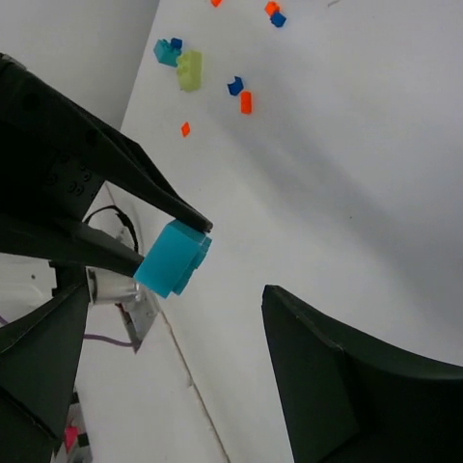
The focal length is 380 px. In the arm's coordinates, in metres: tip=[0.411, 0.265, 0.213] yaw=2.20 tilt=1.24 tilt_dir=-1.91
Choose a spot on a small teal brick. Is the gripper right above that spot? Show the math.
Small teal brick: at (179, 250)
Spot straight below the gripper: (444, 271)
Offset right in the picture ≈ -0.023 m
Offset up in the picture ≈ 0.016 m
Picture right, in the arm's axes = (cos(yaw), sin(yaw)) = (cos(2.20), sin(2.20)) = (-0.589, 0.808)
Picture up, in the arm's axes = (-sin(yaw), cos(yaw)) = (-0.808, -0.589)
Move = offset right × picture right + offset up × picture up = -0.023 × (-0.589, 0.808) + 0.016 × (-0.808, -0.589) = (0.001, -0.028) m
Goal = tip + move = (0.411, 0.265) + (0.001, -0.028) = (0.412, 0.237) m
Distance to move = √(0.001² + (-0.028)²) = 0.028 m
Lined up (within 0.02 m)? 0.028 ≥ 0.02, so no
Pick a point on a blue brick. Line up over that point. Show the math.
Blue brick: at (278, 18)
Spot straight below the gripper: (444, 271)
Offset right in the picture ≈ -0.143 m
Offset up in the picture ≈ 0.259 m
Picture right, in the arm's axes = (cos(yaw), sin(yaw)) = (cos(2.20), sin(2.20)) = (-0.589, 0.808)
Picture up, in the arm's axes = (-sin(yaw), cos(yaw)) = (-0.808, -0.589)
Move = offset right × picture right + offset up × picture up = -0.143 × (-0.589, 0.808) + 0.259 × (-0.808, -0.589) = (-0.125, -0.268) m
Goal = tip + move = (0.411, 0.265) + (-0.125, -0.268) = (0.286, -0.003) m
Distance to move = √((-0.125)² + (-0.268)²) = 0.296 m
Lined up already (within 0.02 m)? 0.296 ≥ 0.02, so no
